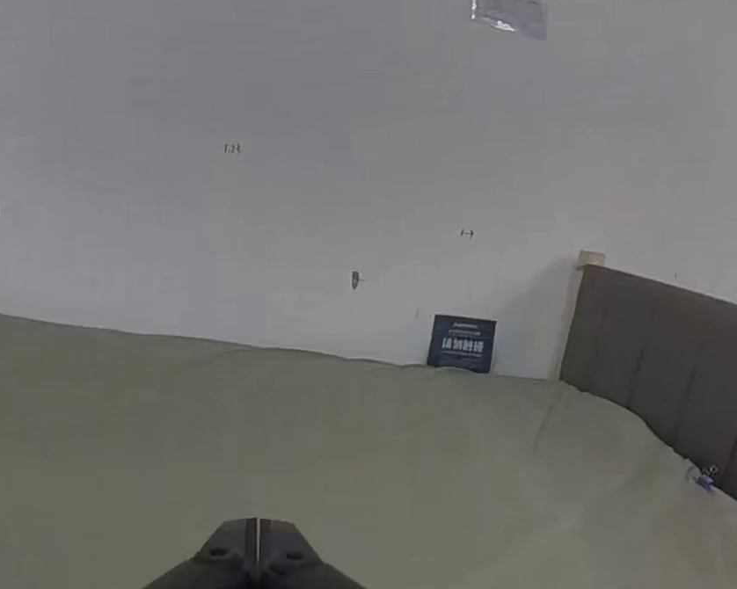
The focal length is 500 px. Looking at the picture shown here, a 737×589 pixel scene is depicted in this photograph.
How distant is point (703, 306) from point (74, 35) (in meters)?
1.519

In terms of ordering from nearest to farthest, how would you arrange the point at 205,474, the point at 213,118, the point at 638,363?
the point at 205,474
the point at 638,363
the point at 213,118

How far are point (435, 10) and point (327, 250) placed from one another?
0.682 metres

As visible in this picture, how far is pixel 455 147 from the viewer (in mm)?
1224

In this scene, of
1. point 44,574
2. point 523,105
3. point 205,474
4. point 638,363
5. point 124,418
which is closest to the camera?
point 44,574

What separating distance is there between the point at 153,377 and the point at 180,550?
1.571 ft

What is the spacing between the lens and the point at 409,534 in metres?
0.524

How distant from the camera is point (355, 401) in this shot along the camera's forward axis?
2.973ft

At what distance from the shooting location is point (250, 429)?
0.712 meters

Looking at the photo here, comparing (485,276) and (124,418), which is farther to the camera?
(485,276)

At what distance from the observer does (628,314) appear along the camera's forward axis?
1035 millimetres

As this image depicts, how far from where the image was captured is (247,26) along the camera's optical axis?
1.088m

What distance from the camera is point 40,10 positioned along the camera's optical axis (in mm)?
973

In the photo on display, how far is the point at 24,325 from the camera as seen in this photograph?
946mm

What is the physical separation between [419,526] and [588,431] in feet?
1.580

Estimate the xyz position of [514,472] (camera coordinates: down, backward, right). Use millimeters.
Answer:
(258, -700, 225)

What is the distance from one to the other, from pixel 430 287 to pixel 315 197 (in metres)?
0.366

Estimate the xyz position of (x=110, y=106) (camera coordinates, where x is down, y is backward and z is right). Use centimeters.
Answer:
(-47.4, -105.9, -61.5)

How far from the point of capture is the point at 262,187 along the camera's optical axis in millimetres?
1161

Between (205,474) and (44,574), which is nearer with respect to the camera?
(44,574)

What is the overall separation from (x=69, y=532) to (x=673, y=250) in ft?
5.328

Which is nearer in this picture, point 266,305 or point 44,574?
point 44,574

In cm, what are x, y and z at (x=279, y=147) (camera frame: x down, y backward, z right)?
(-35.4, -115.2, -20.5)
